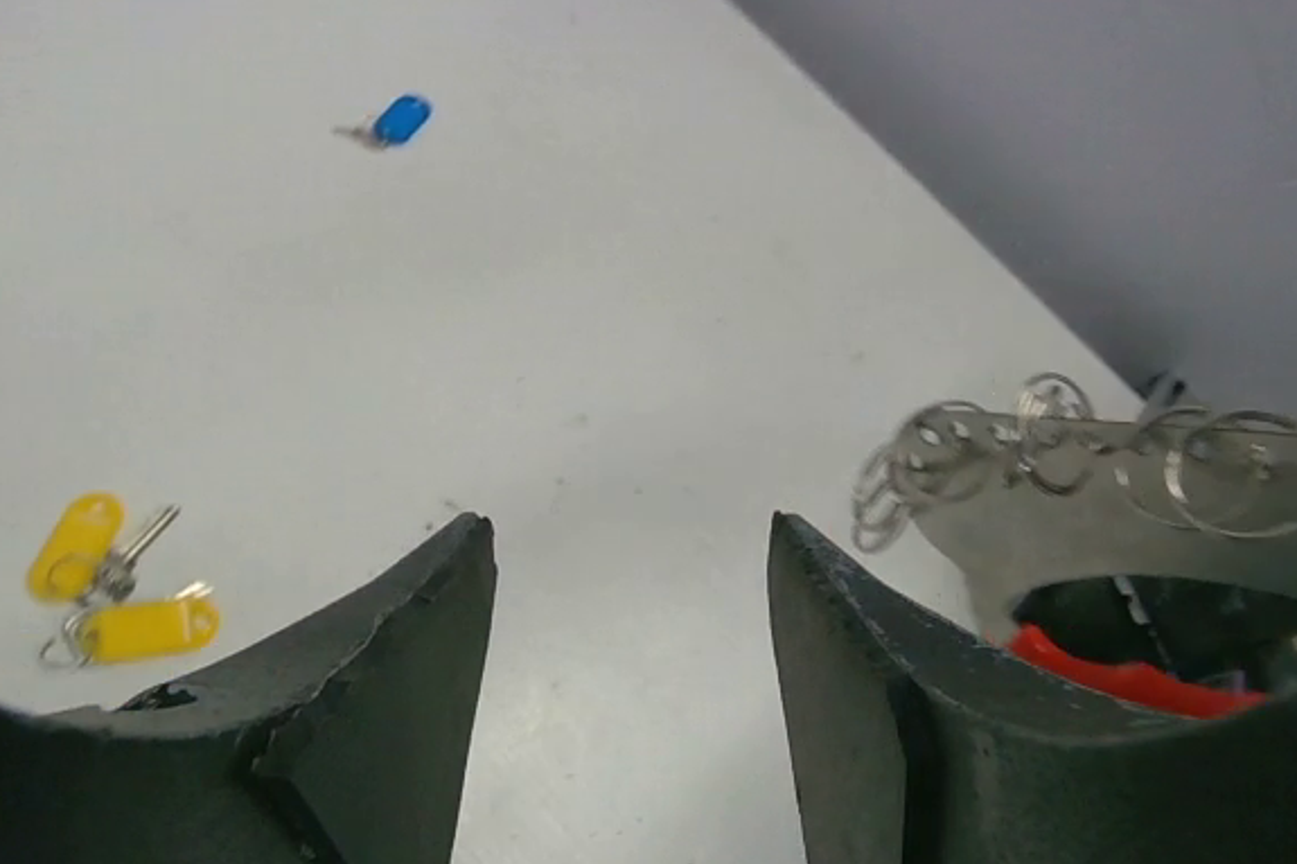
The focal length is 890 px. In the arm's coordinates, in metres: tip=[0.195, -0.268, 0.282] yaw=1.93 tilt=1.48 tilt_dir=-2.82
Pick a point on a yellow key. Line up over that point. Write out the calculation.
Yellow key: pixel (59, 576)
Where the gripper would land: (396, 809)
Error right in the picture ≈ -0.146 m
Error up in the picture ≈ 0.075 m
Picture right, in the arm's axes = (cos(yaw), sin(yaw)) = (cos(1.93), sin(1.93)) = (-0.352, 0.936)
Picture up, in the arm's axes = (-sin(yaw), cos(yaw)) = (-0.936, -0.352)
Move = error right * picture right + error up * picture up = -0.146 * (-0.352, 0.936) + 0.075 * (-0.936, -0.352) = (-0.019, -0.163) m
Goal = tip + move = (0.195, -0.268) + (-0.019, -0.163) = (0.176, -0.431) m
Length of the move = sqrt((-0.019)^2 + (-0.163)^2) = 0.164 m
Lined up to begin with (within 0.02 m)? 0.164 >= 0.02, so no
